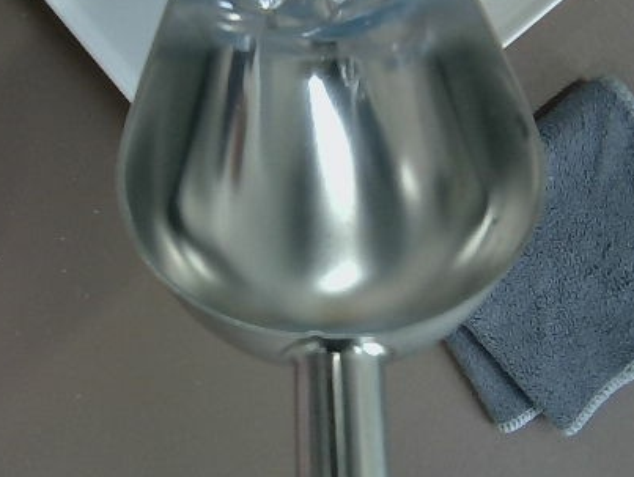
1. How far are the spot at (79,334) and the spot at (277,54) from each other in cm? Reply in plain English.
Best guess: 22.2 cm.
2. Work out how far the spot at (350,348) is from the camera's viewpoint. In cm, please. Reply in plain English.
Estimated at 11.1 cm.
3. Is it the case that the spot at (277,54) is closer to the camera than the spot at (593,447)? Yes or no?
Yes.
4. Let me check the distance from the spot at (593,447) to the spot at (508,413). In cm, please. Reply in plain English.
That's roughly 5.1 cm.
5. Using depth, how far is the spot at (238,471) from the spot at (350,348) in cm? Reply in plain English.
The distance is about 24.2 cm.
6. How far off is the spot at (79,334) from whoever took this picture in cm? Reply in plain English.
I'd say 31.6 cm.
